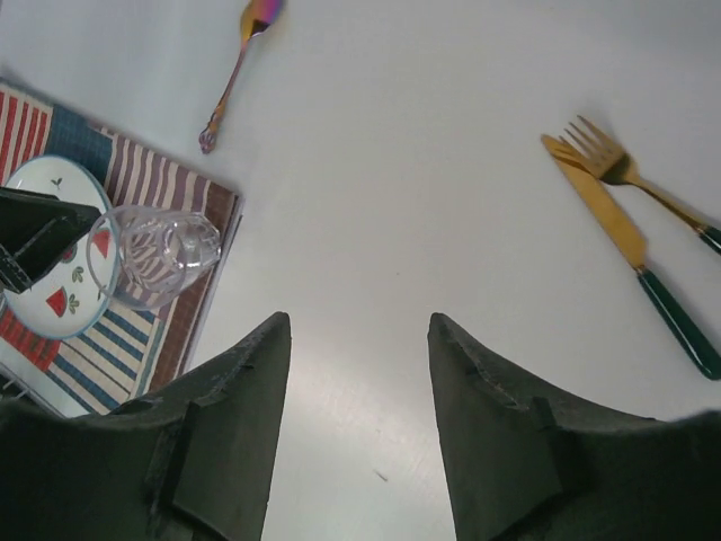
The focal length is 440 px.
Q: Estimate the camera's range to the green-handled gold fork at pixel (606, 160). A rough figure will do. Reply in plain English.
A: Looks like 0.31 m.
Q: Please report the left/right offset of the rainbow spoon at pixel (259, 23) from the gripper. A rough figure will do. Reply in plain English.
A: That's 0.09 m left.
Q: Do you know how far the fingertips are from the gold-bladed knife at pixel (614, 220)? A rough figure will do. Reply in plain English.
A: The gap is 0.24 m.
Q: What forward distance along the gripper's axis separates the fingertips from the rainbow spoon at pixel (259, 23)? A rough figure will do. Reply in plain English.
A: Close to 0.34 m.
Q: Does the end effector have to travel left to line up with the green-handled gold fork at pixel (606, 160)? (yes/no)
A: no
